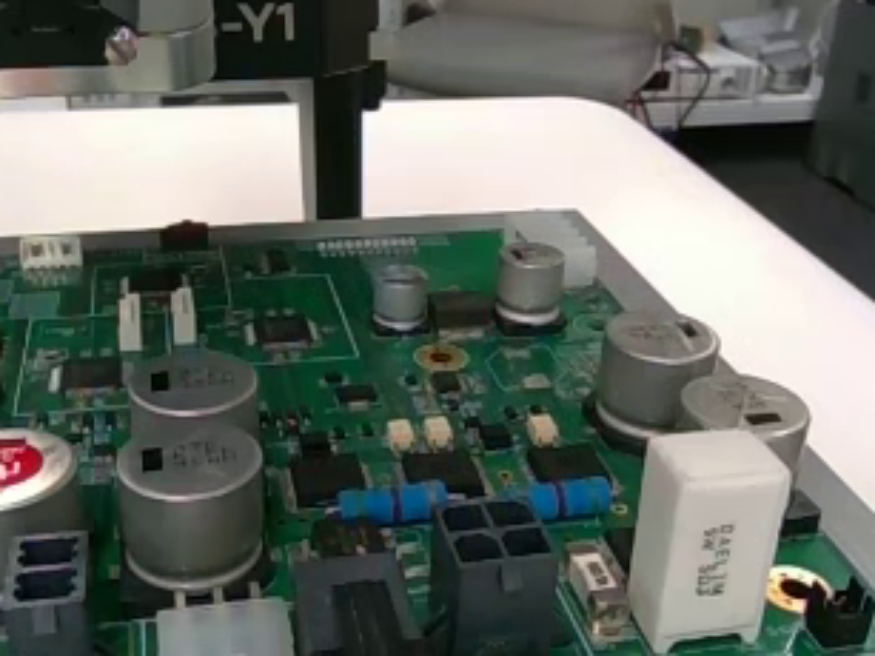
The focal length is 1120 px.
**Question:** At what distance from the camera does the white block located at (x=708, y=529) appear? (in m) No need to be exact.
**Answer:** About 0.13m

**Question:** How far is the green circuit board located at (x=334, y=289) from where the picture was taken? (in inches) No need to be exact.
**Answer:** About 9in

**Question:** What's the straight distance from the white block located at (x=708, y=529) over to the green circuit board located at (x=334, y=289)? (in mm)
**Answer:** About 114mm

